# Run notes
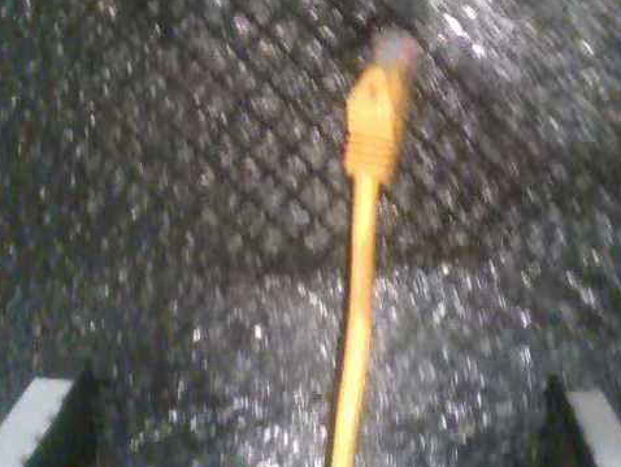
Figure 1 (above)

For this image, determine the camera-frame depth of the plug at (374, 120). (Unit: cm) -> 20.1 cm
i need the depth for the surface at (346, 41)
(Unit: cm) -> 20.6 cm
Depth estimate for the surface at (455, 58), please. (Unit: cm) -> 20.7 cm
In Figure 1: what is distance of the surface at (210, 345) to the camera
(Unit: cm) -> 23.1 cm
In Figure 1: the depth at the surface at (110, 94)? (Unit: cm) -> 21.0 cm
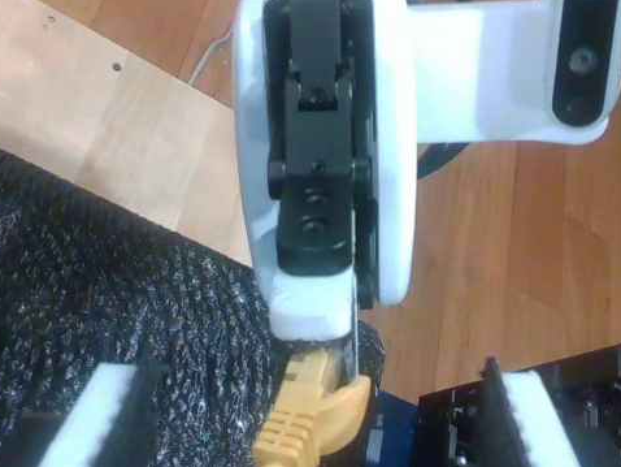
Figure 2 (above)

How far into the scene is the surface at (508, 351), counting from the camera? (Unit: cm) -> 221.0 cm
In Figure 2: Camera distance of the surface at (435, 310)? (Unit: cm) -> 209.3 cm
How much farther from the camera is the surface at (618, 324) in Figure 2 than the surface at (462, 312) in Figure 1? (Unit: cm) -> 233.2 cm
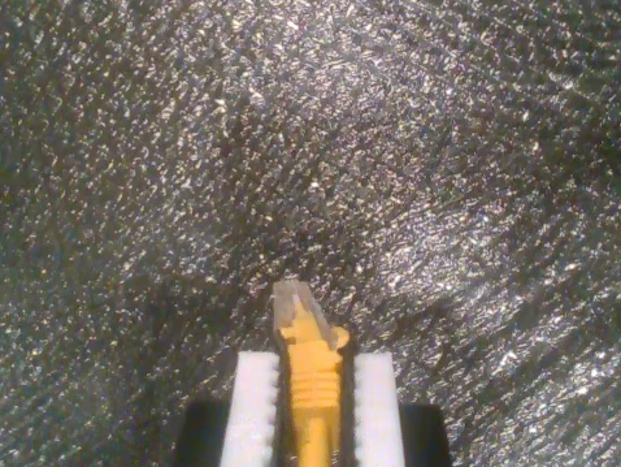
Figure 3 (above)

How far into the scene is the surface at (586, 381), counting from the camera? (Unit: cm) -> 27.0 cm
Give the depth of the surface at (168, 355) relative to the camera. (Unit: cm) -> 27.9 cm
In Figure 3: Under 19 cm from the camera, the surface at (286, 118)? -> No
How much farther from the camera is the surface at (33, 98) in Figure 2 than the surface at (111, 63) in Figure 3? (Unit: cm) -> 36.7 cm
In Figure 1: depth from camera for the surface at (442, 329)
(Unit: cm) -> 22.9 cm
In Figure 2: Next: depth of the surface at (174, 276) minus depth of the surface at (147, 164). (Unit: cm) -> -13.9 cm
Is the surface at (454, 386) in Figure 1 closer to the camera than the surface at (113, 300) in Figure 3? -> Yes
